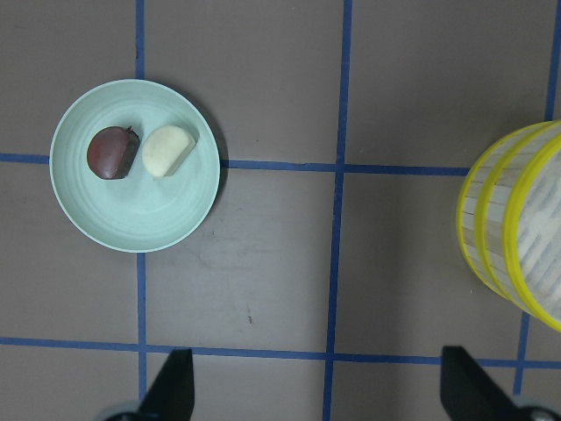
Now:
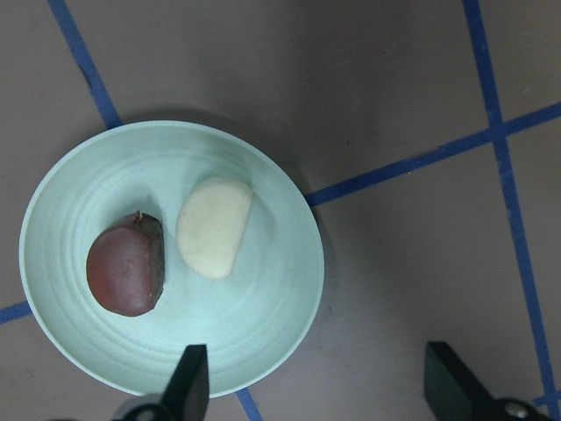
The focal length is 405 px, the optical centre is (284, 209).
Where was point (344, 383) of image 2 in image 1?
[204, 288]
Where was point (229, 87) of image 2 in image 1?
[206, 86]
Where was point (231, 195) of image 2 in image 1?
[181, 135]
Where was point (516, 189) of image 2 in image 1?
[341, 205]
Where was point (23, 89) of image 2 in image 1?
[103, 45]
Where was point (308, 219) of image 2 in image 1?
[217, 168]
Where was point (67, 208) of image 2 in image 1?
[95, 111]
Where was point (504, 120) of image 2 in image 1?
[345, 163]
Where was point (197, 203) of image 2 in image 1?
[162, 131]
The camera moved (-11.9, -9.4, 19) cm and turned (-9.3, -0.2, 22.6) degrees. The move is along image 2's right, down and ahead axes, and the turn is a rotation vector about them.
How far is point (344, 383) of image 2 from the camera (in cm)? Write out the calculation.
Same point in image 1: (204, 288)
Lens distortion: small
With the camera's turn undone = (204, 288) rotated by (9.3, 0.2, -22.6) degrees = (230, 247)
Shift in y = 247 − 383 = -136 px
Pixels from centre = 247 − 209 = 38 px
Depth = (focal length × move down − pixels from centre × move ahead) / shift = (405 × (-9.4) − 38 × 19) / (-136) = (-3807 − 722) / (-136) = -4529 / (-136) = 33.3 cm
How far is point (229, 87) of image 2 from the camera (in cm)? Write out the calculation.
Same point in image 1: (206, 86)
Lens distortion: small
With the camera's turn undone = (206, 86) rotated by (9.3, 0.2, -22.6) degrees = (146, 54)
Shift in x = 146 − 229 = -83 px
Pixels from centre = 146 − 284 = -138 px
Depth = (focal length × move right − pixels from centre × move ahead) / shift = (405 × (-11.9) − (-138) × 19) / (-83) = (-4819.5 − (-2622)) / (-83) = -2197.5 / (-83) = 26.5 cm
